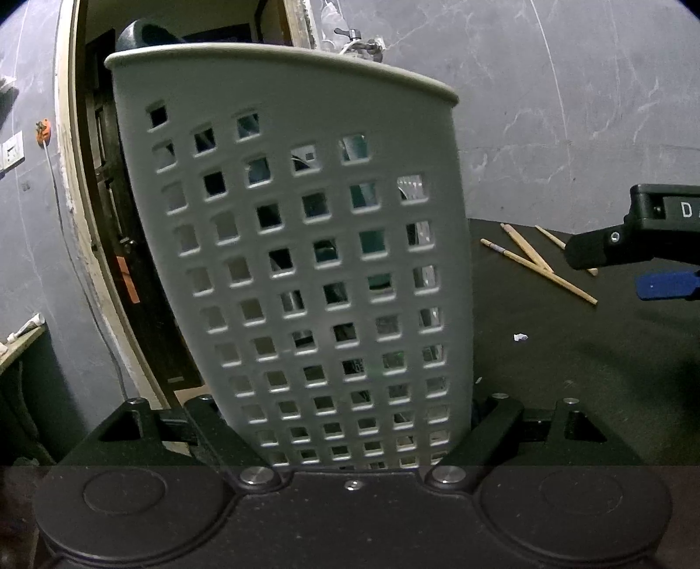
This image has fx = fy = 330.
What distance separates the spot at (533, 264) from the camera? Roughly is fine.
About 0.32 m.

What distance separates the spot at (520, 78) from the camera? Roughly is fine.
About 0.38 m.

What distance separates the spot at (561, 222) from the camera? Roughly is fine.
About 0.43 m.

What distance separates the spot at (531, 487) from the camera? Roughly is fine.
About 0.05 m.

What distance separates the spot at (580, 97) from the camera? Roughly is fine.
About 0.31 m.

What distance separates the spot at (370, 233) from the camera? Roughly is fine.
About 0.07 m.

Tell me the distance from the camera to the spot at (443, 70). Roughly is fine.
Maybe 0.52 m.

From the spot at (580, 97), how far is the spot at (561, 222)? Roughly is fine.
About 0.20 m.

